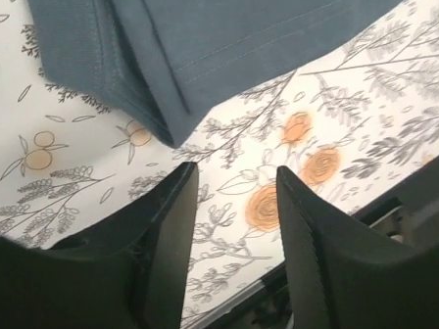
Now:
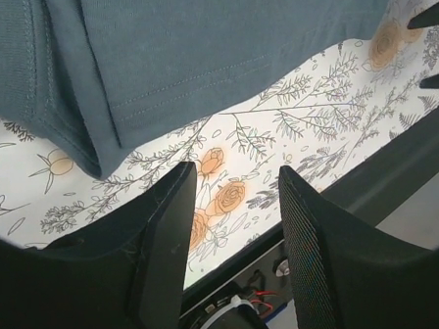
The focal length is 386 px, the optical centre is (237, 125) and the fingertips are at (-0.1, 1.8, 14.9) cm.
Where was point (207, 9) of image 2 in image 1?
out of view
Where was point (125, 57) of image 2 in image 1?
[183, 16]
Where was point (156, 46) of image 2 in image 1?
[215, 1]
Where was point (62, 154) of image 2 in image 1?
[138, 124]
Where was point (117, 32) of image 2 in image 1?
out of view
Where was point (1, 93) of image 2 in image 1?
[72, 66]
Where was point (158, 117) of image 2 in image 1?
[225, 78]
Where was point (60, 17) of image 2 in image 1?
out of view
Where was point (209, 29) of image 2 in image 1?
out of view
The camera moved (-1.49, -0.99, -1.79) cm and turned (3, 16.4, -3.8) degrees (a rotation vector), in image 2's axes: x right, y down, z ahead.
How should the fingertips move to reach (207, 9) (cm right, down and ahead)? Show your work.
Same point in image 1: out of view, so can't triangulate
Depth ≈ 18.0 cm
Right of the camera = (x − centre x) × depth / focal length = (207 − 237) × 18.0 / 386 = -1.4 cm
Down from the camera = (y − centre y) × depth / focal length = (9 − 125) × 18.0 / 386 = -5.4 cm
Offset = (right, down, depth) − fingertips = (-1.4, -5.4, 18.0) − (-0.1, 1.8, 14.9) = (-1.3, -7.2, 3.1) cm
Between the fingers? no
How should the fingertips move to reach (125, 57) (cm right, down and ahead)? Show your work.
Same point in image 1: (183, 16)
Lens distortion: small
Corrected for the turn = (183, 16) rotated by (-3, -16.4, 3.8) degrees = (72, 22)
Disparity in x = 72 − 125 = -53 px
Pixels from centre = 72 − 237 = -165 px
Depth = (focal length × move right − pixels from centre × move ahead) / disparity = (386 × (-1.49) − (-165) × (-1.79)) / (-53) = (-575.14 − 295.35) / (-53) = -870.49 / (-53) = 16.4 cm
Right of the camera = (x − centre x) × depth / focal length = (125 − 237) × 16.4 / 386 = -4.8 cm
Down from the camera = (y − centre y) × depth / focal length = (57 − 125) × 16.4 / 386 = -2.9 cm
Offset = (right, down, depth) − fingertips = (-4.8, -2.9, 16.4) − (-0.1, 1.8, 14.9) = (-4.7, -4.7, 1.5) cm
Between the fingers? no
